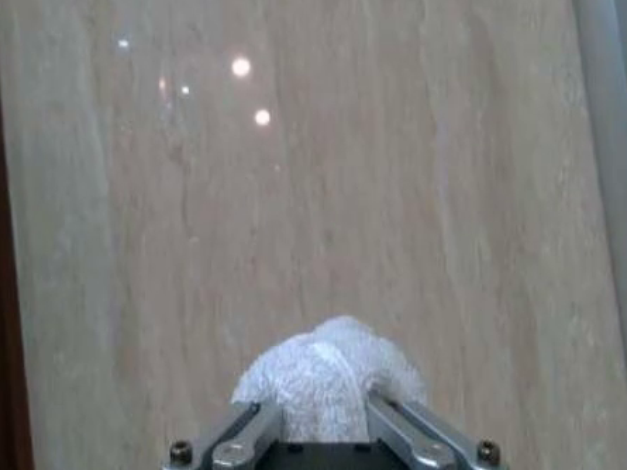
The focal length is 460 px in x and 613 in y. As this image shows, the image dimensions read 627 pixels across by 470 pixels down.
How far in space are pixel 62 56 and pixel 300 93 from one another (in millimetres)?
208

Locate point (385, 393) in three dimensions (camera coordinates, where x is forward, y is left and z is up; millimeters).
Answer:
(173, -27, -45)

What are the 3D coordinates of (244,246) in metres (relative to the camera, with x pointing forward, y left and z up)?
(0.381, 0.058, -0.007)

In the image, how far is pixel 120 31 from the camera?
1.281 feet

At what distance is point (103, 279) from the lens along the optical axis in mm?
378

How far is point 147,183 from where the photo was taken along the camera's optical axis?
0.383 m

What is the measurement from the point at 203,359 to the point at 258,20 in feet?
0.723

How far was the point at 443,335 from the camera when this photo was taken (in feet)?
1.240

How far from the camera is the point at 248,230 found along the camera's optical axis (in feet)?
1.252

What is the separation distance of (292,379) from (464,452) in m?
0.063

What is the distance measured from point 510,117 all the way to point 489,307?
120 millimetres

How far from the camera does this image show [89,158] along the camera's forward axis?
0.384 metres

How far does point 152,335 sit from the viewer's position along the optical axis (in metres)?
0.376

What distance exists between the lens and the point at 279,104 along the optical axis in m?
0.388

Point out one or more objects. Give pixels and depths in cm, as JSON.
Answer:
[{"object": "beige tiled wall", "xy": [319, 151], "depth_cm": 38.6}]
